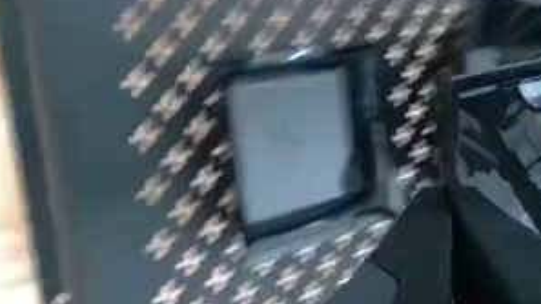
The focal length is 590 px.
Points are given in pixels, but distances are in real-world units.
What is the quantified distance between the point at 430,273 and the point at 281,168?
0.407ft

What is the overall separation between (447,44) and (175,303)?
140 millimetres

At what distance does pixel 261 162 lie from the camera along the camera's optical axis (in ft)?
0.62

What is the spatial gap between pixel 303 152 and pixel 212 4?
54mm

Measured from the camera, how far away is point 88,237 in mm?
174

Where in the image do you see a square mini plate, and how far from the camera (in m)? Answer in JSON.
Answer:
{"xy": [297, 144], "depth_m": 0.195}

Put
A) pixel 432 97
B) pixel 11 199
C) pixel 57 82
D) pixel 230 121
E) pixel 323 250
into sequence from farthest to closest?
1. pixel 11 199
2. pixel 432 97
3. pixel 323 250
4. pixel 230 121
5. pixel 57 82

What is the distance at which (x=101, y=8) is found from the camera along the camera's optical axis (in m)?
0.17

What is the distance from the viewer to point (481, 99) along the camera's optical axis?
0.11 metres

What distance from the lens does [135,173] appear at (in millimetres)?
179

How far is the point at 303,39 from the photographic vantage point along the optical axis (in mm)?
201

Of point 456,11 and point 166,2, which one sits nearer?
point 166,2

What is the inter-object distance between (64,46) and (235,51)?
1.91 inches

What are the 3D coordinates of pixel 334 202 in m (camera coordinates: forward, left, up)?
(0.204, -0.022, -0.017)

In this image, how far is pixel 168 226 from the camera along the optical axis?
0.606 feet

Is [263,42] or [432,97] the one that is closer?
[263,42]

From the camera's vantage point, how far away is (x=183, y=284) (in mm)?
186

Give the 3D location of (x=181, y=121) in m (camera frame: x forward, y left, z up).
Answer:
(0.184, 0.025, 0.009)
